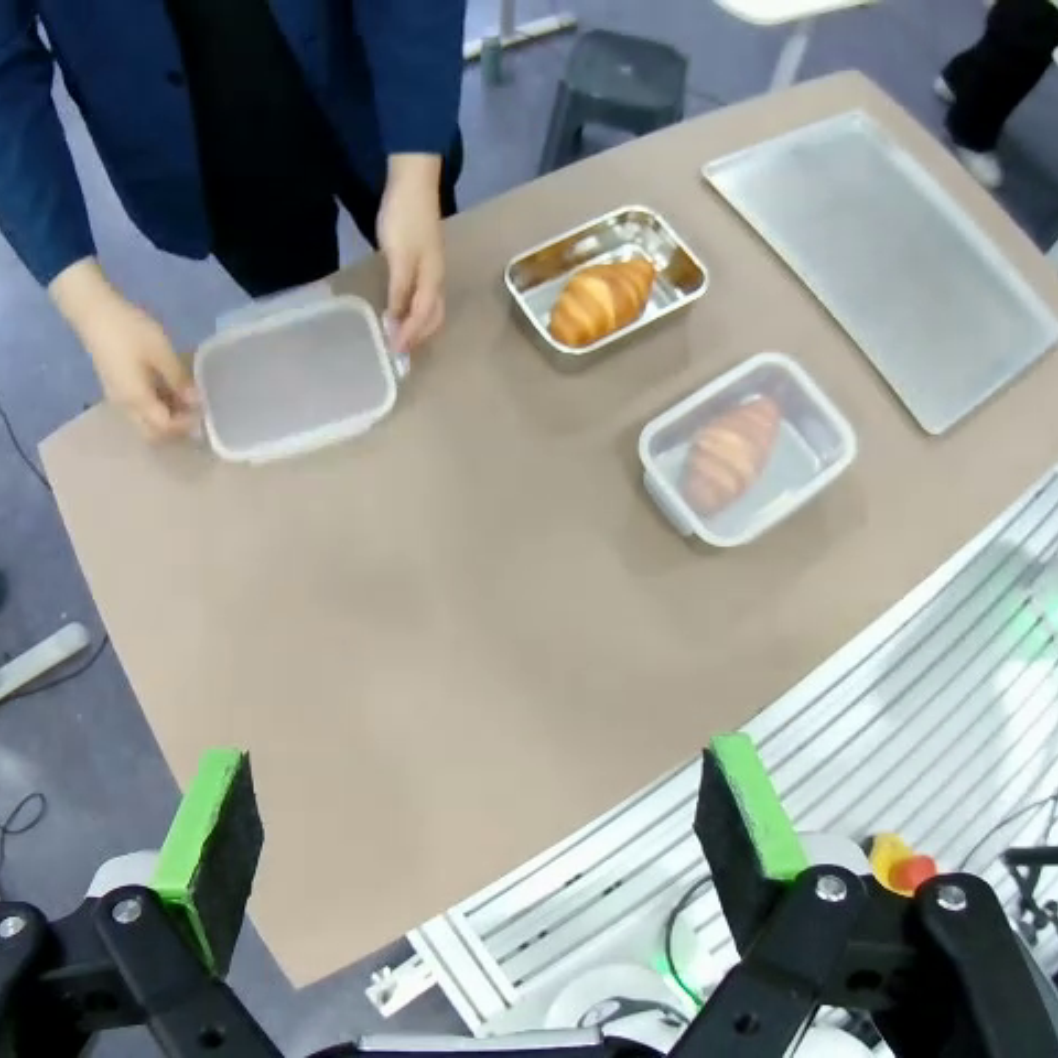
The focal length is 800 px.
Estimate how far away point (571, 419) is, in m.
0.754
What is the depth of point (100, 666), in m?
1.552
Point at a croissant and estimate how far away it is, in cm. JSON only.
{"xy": [605, 296], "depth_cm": 74.1}
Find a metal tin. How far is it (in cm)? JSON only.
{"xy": [629, 232], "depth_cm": 79.4}
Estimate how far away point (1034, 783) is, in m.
0.764
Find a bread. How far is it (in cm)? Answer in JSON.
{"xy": [732, 446], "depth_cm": 69.6}
